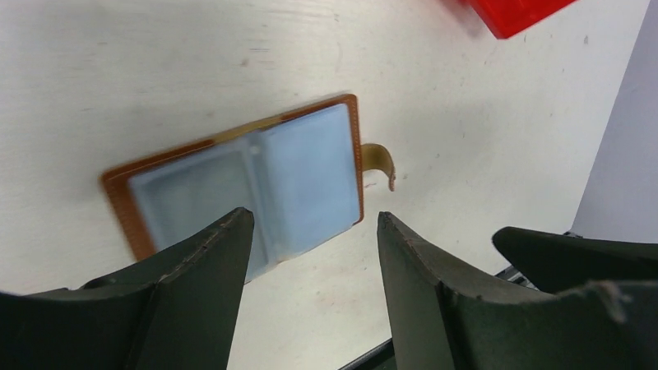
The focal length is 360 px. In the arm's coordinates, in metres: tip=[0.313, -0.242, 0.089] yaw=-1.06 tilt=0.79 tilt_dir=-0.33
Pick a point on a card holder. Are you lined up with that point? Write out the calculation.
Card holder: at (280, 166)
Spot straight below the gripper: (241, 168)
Offset right in the image ≈ 0.026 m
Offset up in the image ≈ -0.005 m
Image right, in the arm's axes = (cos(yaw), sin(yaw)) = (cos(-1.06), sin(-1.06)) = (0.489, -0.872)
Image up, in the arm's axes = (-sin(yaw), cos(yaw)) = (0.872, 0.489)
Move = offset right * image right + offset up * image up = 0.026 * (0.489, -0.872) + (-0.005) * (0.872, 0.489) = (0.008, -0.025) m
Target = tip + move = (0.313, -0.242) + (0.008, -0.025) = (0.321, -0.267) m
Length of the move = sqrt(0.008^2 + (-0.025)^2) = 0.026 m
Lined up (within 0.02 m)? 0.026 >= 0.02, so no
